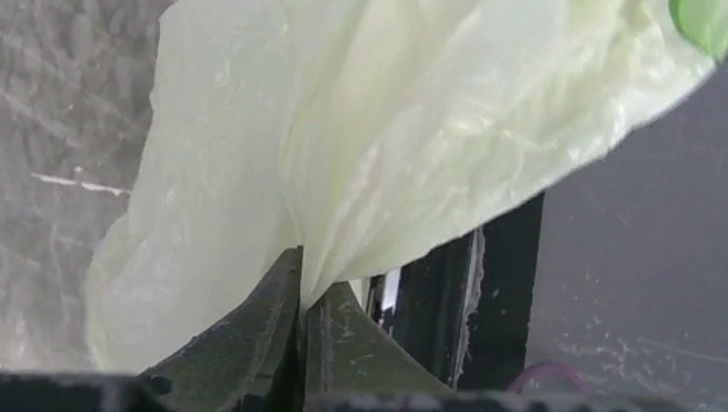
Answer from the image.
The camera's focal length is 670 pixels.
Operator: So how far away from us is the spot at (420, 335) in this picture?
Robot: 18.1 inches
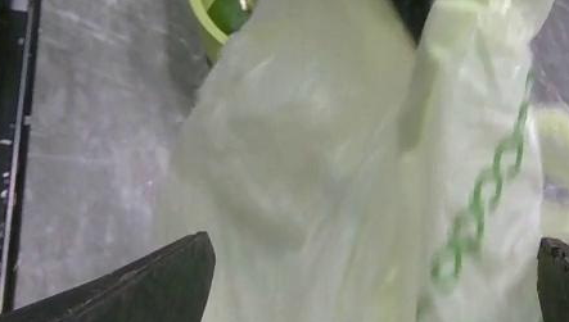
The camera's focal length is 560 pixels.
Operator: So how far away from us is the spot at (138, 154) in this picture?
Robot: 18.1 inches
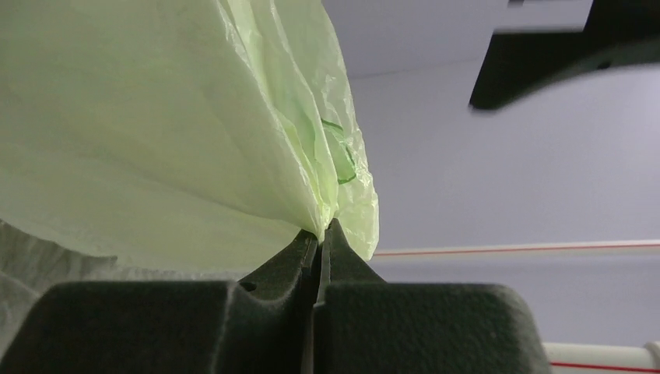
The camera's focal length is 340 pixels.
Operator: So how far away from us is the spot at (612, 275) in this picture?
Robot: 22.6 inches
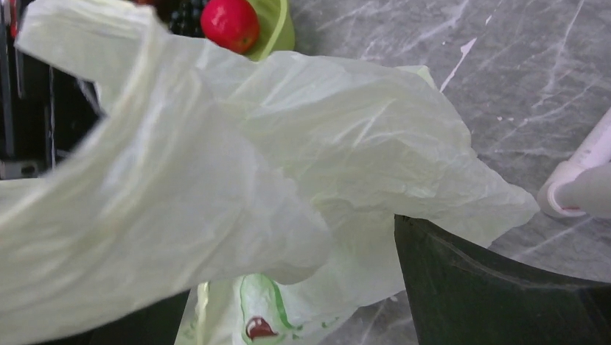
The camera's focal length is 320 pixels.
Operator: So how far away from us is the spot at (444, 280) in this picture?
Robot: 3.6 inches
